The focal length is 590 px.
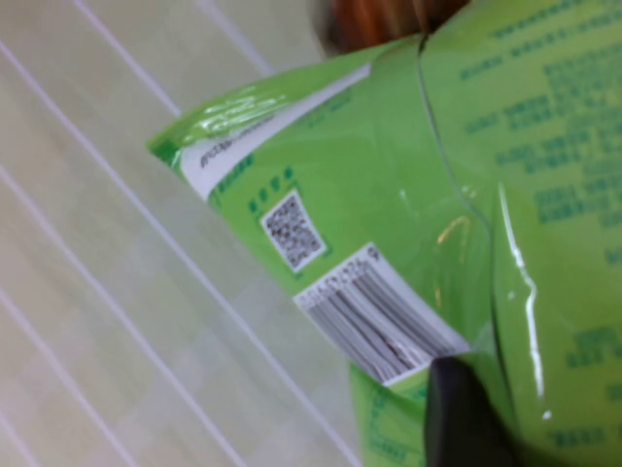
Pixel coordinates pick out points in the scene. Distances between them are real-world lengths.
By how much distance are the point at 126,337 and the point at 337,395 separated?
94 mm

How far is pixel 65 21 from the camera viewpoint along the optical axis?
9.84 inches

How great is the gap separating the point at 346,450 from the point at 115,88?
0.177 m

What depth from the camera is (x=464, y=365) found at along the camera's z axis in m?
0.109

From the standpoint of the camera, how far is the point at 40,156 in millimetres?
258

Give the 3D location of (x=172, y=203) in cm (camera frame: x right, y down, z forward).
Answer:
(-5.7, -1.8, 24.8)

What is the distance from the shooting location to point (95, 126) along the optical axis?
251 millimetres

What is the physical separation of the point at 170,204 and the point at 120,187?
23 mm

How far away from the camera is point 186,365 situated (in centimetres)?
25.0

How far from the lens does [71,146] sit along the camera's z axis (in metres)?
0.254

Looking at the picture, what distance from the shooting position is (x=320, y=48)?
229 mm

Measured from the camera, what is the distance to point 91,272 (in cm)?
25.7

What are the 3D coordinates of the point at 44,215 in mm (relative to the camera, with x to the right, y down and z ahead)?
(-115, -14, 259)

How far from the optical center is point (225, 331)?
246mm

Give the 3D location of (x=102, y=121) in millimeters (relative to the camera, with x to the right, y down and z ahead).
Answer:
(-87, -53, 250)

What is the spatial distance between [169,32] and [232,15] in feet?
0.090

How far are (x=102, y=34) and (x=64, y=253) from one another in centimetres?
9.4

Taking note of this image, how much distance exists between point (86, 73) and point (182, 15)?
4.9cm
